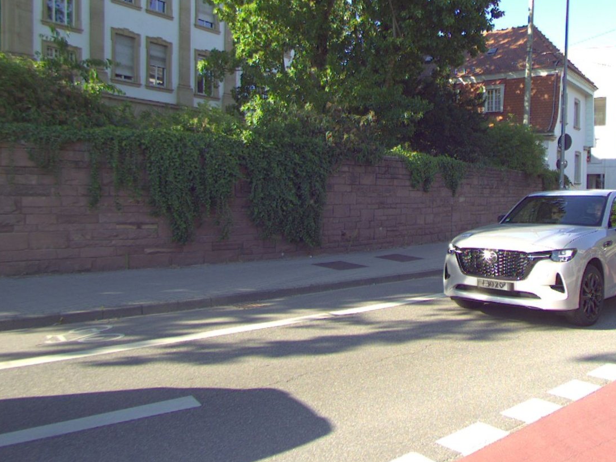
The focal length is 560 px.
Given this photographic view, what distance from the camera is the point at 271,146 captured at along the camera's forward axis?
11929 millimetres

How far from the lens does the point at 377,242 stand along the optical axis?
14.6m

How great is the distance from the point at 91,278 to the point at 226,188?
307 cm

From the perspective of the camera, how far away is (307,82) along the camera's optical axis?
1672 centimetres

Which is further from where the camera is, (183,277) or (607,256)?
(183,277)

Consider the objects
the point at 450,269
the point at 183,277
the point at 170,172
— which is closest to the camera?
the point at 450,269

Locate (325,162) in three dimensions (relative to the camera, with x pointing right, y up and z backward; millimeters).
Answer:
(429, 1513, -12802)

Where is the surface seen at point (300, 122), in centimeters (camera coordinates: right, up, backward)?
(-16, 251, -1343)

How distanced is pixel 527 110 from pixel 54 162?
22.6 meters

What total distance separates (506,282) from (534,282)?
13.4 inches

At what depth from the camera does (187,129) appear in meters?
11.2

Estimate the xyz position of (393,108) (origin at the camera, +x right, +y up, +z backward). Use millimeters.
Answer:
(2709, 3679, -17322)

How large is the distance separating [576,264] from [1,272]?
8.86 metres

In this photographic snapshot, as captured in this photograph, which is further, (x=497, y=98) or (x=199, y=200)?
(x=497, y=98)

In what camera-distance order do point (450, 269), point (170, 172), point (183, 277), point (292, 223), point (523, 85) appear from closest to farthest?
point (450, 269)
point (183, 277)
point (170, 172)
point (292, 223)
point (523, 85)

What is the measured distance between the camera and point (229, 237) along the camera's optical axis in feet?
38.4

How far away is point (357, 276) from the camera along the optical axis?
10305 millimetres

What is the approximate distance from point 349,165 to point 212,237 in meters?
4.02

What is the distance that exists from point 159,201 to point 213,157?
1.38 m

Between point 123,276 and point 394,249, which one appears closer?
point 123,276

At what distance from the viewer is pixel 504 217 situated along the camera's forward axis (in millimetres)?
8381

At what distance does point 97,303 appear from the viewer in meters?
7.91

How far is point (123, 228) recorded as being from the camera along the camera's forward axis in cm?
1065
